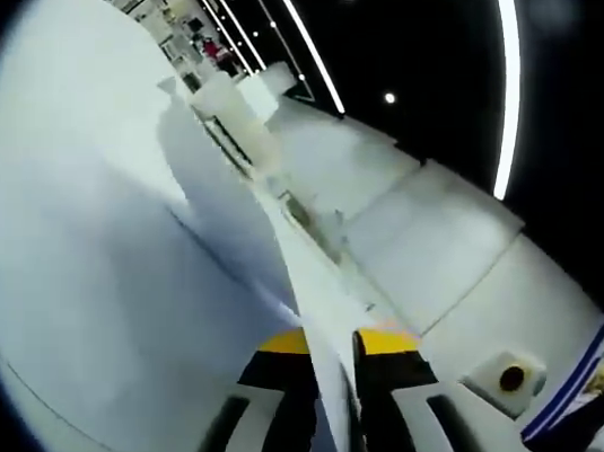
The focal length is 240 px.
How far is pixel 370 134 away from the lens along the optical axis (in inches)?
156.13

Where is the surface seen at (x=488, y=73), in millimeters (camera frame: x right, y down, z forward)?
(1789, -1528, 1439)

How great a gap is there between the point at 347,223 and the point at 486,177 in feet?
6.622

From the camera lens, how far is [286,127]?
17.656ft

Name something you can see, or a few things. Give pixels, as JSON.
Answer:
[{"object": "white printing papers", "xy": [311, 287]}]

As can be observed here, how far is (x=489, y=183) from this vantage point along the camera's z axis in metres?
2.407

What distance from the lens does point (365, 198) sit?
3188 millimetres

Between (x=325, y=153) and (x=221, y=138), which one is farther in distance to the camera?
(x=325, y=153)

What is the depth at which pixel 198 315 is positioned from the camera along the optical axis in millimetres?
132

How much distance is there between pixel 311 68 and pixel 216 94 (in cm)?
505.0

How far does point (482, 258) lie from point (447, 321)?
0.798 m

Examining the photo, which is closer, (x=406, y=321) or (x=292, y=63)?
(x=406, y=321)

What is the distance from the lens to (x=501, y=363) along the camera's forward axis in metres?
0.118

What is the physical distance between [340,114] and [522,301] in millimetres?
4778

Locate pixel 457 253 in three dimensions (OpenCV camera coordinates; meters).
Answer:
(1.677, 0.310, 2.178)

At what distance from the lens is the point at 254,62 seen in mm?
5506

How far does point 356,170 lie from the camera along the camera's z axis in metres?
3.573
